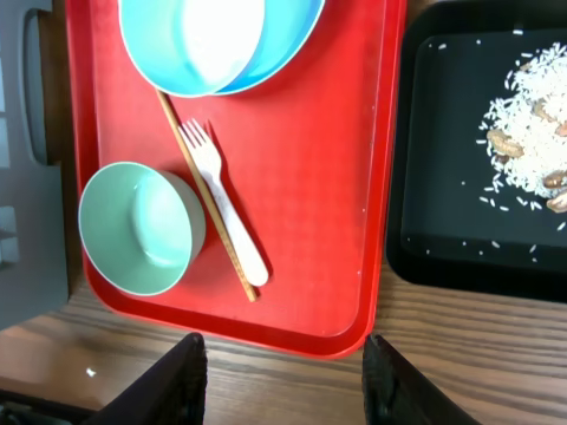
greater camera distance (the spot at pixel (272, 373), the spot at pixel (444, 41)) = the spot at pixel (272, 373)
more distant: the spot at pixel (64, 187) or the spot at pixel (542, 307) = the spot at pixel (64, 187)
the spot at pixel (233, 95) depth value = 328 mm
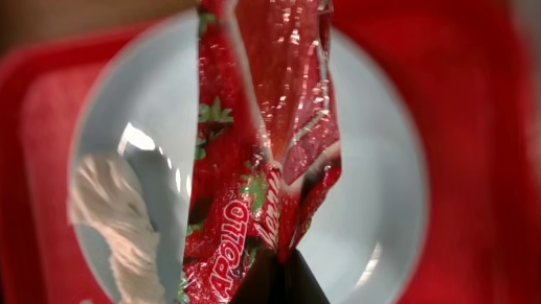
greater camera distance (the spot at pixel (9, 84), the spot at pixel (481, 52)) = the spot at pixel (9, 84)
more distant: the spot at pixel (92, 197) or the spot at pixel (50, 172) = the spot at pixel (50, 172)
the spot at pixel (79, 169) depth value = 172 mm
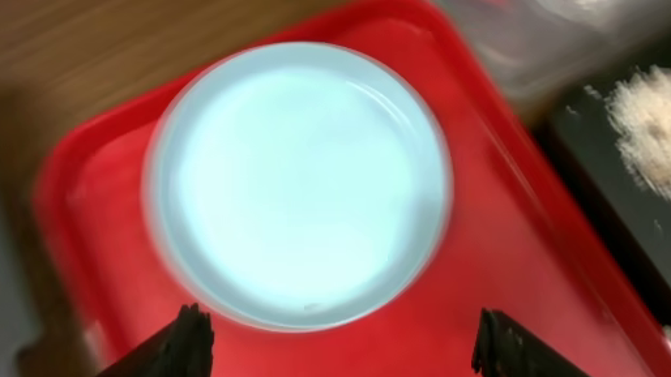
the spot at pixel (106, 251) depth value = 269 mm
